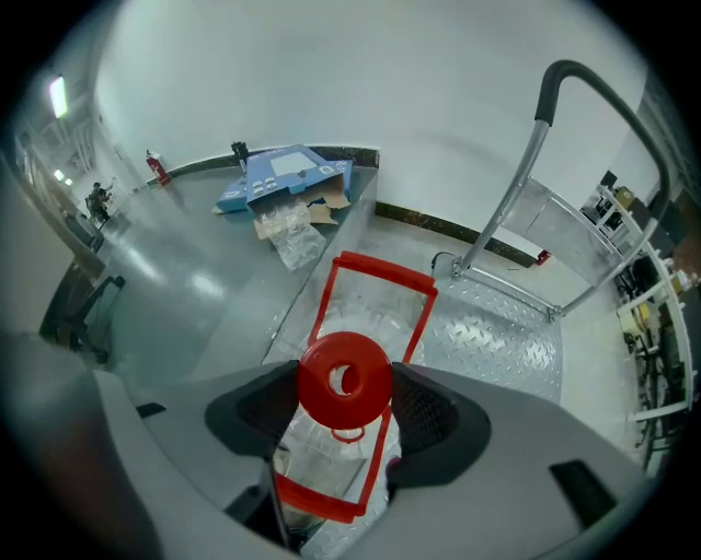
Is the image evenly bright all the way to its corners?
No, the corners are black around the round fisheye view.
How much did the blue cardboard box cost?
The photo can't show what the box cost.
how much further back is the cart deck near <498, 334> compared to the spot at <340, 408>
288mm
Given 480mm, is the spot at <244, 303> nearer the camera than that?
yes
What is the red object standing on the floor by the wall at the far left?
A fire extinguisher
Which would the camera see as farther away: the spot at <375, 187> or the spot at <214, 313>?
the spot at <375, 187>
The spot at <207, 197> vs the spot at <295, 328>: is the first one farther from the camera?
yes
